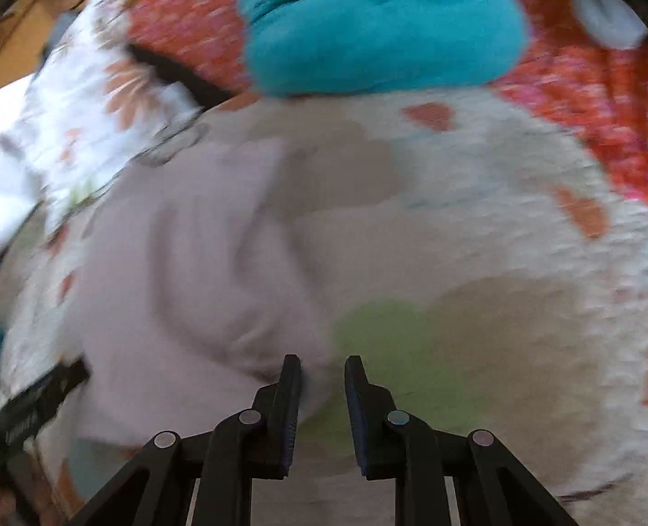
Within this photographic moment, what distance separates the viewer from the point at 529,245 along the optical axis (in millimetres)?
144

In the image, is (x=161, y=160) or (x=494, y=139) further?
(x=161, y=160)

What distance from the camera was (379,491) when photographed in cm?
9.4

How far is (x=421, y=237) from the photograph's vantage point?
0.17m

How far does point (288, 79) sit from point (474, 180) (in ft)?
0.79

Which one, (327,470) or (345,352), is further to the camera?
(345,352)

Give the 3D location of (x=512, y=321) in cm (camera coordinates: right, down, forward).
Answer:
(10.2, 2.9, 12.4)

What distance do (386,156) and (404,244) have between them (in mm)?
92

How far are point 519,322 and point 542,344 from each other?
0.02 metres

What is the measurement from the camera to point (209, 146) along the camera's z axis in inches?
10.49

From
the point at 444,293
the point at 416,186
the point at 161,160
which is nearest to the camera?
the point at 444,293

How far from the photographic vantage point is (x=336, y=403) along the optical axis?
0.12 m

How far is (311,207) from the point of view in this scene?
0.21 m

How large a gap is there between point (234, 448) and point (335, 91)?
342mm

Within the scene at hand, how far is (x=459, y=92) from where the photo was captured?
25.3 centimetres

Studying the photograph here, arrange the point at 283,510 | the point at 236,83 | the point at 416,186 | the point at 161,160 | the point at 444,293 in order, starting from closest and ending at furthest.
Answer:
the point at 283,510
the point at 444,293
the point at 416,186
the point at 161,160
the point at 236,83

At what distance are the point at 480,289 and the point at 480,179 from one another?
0.315 ft

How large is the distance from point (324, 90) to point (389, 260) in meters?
0.24

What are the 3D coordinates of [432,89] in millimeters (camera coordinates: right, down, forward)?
(126, -207, 265)

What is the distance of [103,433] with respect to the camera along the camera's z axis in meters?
0.14

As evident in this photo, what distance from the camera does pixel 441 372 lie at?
0.12 meters

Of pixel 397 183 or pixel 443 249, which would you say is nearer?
pixel 443 249

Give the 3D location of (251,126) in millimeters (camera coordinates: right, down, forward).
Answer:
(-87, -167, 304)
